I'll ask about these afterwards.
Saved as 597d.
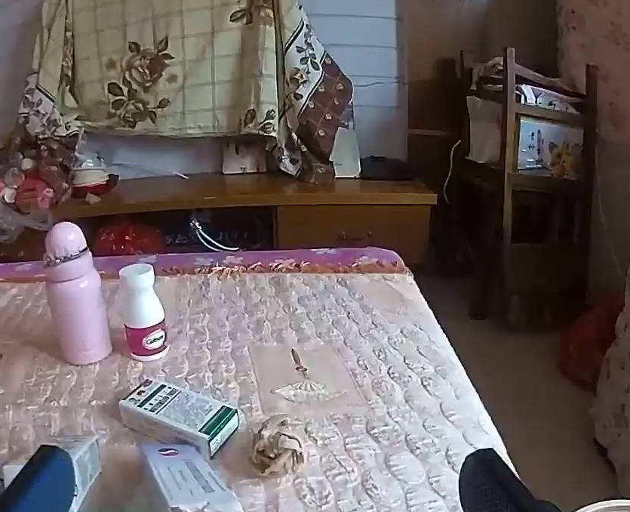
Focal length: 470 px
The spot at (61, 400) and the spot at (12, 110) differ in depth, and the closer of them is the spot at (61, 400).
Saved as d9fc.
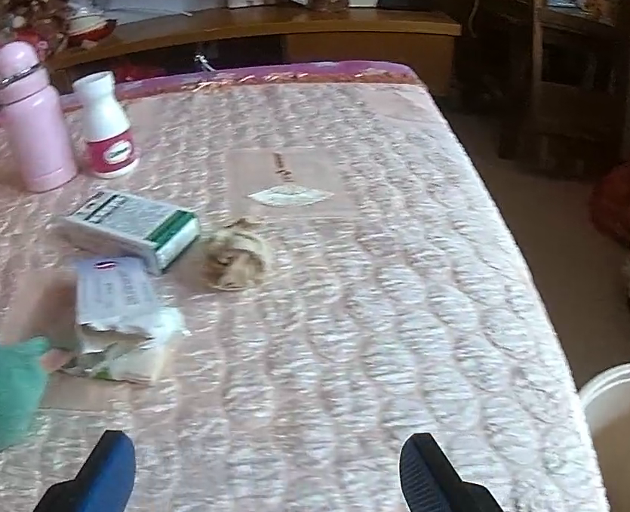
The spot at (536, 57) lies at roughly 1.14 m from the camera.
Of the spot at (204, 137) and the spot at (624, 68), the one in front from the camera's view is the spot at (204, 137).
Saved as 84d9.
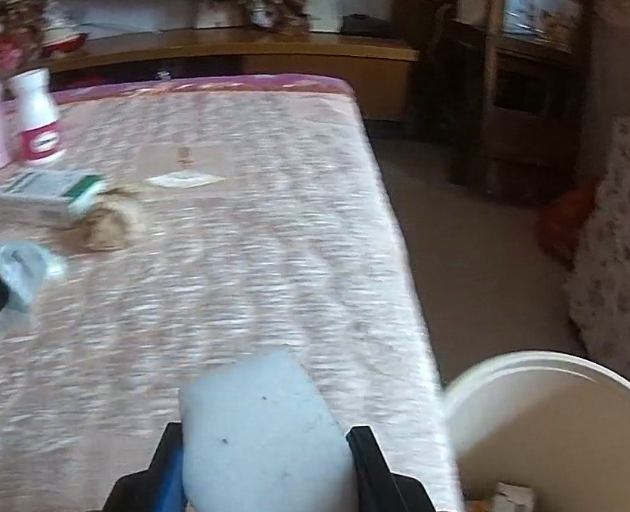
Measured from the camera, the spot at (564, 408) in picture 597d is 1.08 m away.
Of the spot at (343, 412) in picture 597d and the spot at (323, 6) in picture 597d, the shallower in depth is the spot at (343, 412) in picture 597d.
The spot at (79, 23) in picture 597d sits 1.39 m from the camera.
